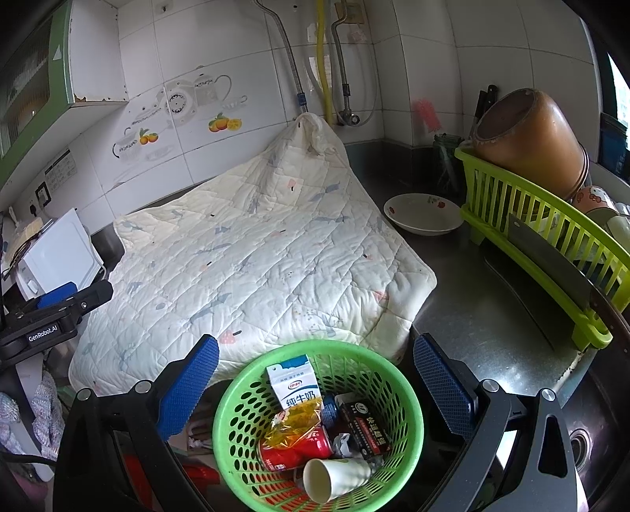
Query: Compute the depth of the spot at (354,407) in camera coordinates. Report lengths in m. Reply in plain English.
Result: Looking through the camera, the spot at (354,407) is about 0.346 m away.
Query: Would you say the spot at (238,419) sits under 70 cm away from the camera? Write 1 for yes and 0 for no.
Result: 1
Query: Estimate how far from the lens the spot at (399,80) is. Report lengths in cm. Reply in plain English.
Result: The spot at (399,80) is at a depth of 51.1 cm.
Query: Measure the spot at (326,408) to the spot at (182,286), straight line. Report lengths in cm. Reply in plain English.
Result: A string stretched from the spot at (326,408) to the spot at (182,286) would measure 36.6 cm.
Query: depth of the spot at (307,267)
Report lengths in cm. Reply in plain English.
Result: The z-distance from the camera to the spot at (307,267) is 43.1 cm.
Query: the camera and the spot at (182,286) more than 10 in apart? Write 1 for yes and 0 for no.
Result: 1
